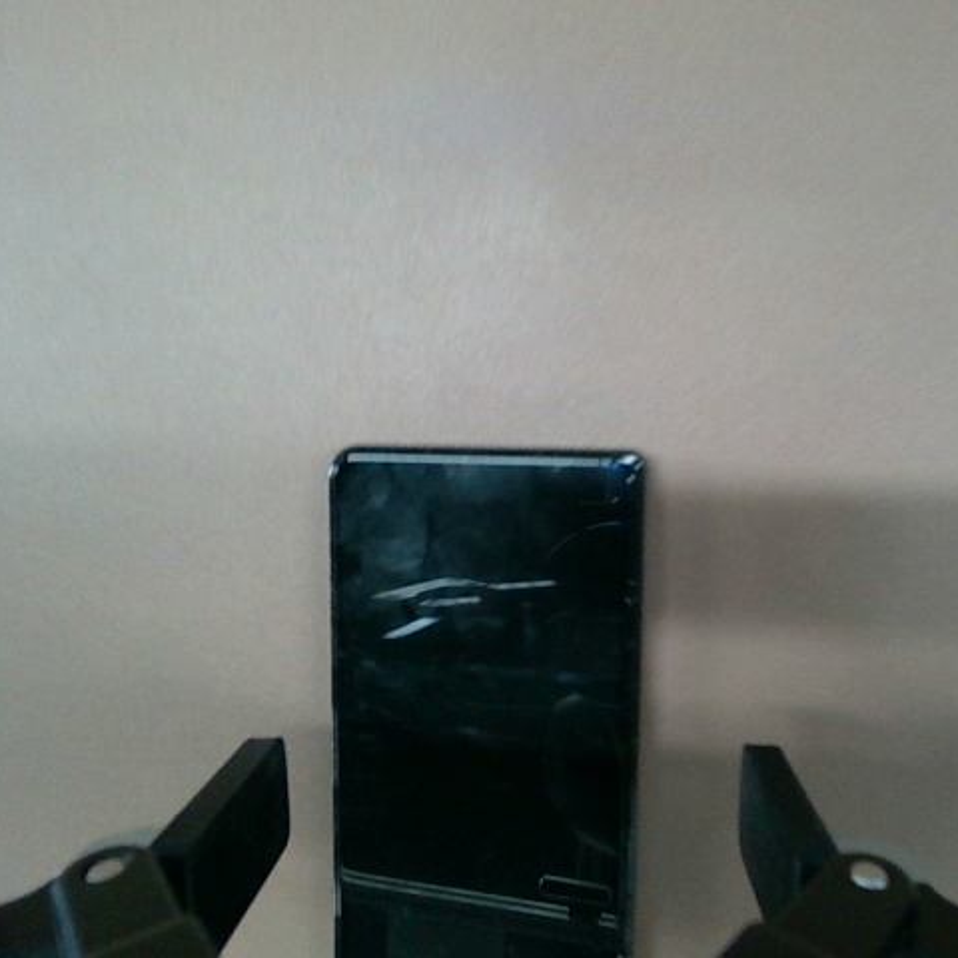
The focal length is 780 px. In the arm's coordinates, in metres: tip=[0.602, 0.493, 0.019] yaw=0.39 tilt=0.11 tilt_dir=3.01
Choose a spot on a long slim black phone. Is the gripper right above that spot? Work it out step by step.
Long slim black phone: pixel (485, 701)
Going straight down, the gripper lands at: (531, 732)
Offset right in the picture ≈ -0.011 m
Offset up in the picture ≈ 0.007 m
Picture right, in the arm's axes = (cos(yaw), sin(yaw)) = (cos(0.39), sin(0.39)) = (0.925, 0.380)
Picture up, in the arm's axes = (-sin(yaw), cos(yaw)) = (-0.380, 0.925)
Move = offset right × picture right + offset up × picture up = -0.011 × (0.925, 0.380) + 0.007 × (-0.380, 0.925) = (-0.013, 0.002) m
New position = tip + move = (0.602, 0.493) + (-0.013, 0.002) = (0.589, 0.495) m
Distance to move = √((-0.013)² + 0.002²) = 0.013 m
Lined up (within 0.02 m)? 0.013 < 0.02, so yes
